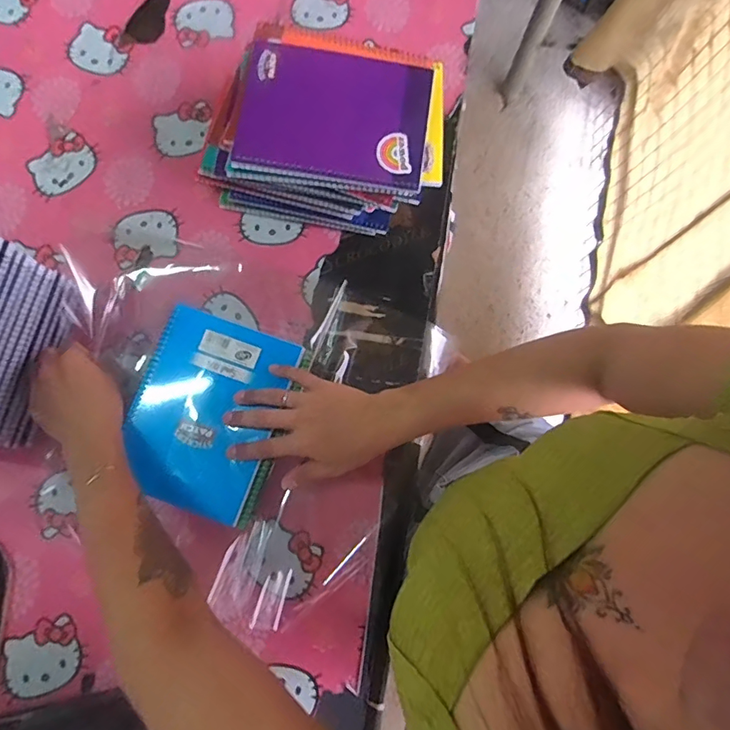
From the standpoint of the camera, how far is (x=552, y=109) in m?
1.768

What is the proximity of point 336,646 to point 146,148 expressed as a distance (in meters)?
0.657

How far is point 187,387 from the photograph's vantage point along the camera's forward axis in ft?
1.736

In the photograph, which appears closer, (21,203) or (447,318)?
(21,203)

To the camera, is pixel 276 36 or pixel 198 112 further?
pixel 198 112

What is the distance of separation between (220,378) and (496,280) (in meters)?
1.280

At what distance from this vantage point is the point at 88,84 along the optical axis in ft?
2.168

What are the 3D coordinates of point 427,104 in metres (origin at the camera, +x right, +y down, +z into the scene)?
(0.069, -0.286, 0.541)

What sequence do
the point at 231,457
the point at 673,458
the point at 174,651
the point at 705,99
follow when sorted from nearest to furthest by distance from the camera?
the point at 673,458
the point at 174,651
the point at 231,457
the point at 705,99

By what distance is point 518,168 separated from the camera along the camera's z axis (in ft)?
5.609

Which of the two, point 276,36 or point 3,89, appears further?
point 3,89

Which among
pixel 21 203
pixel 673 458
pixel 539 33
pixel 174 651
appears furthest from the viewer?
pixel 539 33

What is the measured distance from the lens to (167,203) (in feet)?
2.078

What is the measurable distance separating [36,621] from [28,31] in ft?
2.487

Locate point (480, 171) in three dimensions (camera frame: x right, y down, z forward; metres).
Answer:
(0.422, -0.706, 1.800)

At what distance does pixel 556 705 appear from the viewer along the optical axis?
0.657 feet

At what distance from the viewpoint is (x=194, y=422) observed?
52.5 centimetres

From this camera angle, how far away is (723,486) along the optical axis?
0.221 meters

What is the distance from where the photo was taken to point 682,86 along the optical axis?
128.5 centimetres

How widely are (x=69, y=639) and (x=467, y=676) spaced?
509 millimetres

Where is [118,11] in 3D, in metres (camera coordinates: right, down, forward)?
(-0.342, -0.489, 0.682)

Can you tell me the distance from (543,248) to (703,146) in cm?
54.7

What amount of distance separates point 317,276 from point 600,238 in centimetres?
124.7
